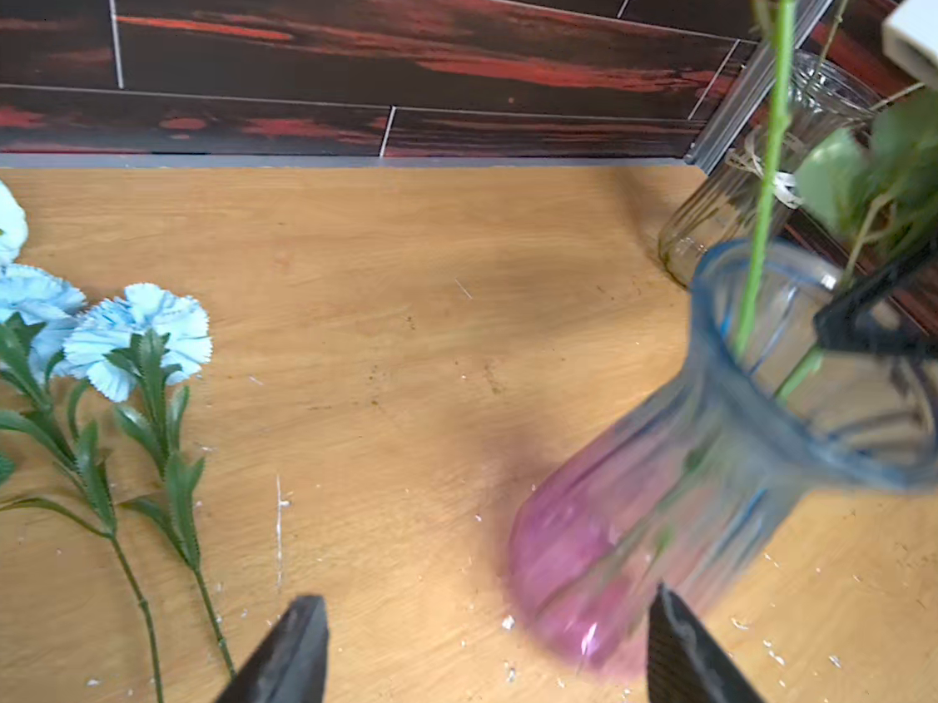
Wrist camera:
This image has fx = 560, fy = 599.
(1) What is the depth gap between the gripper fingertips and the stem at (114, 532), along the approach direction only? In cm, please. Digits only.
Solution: 13.4
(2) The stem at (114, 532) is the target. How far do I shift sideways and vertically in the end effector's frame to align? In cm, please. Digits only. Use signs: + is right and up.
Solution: (-17.7, -13.0)
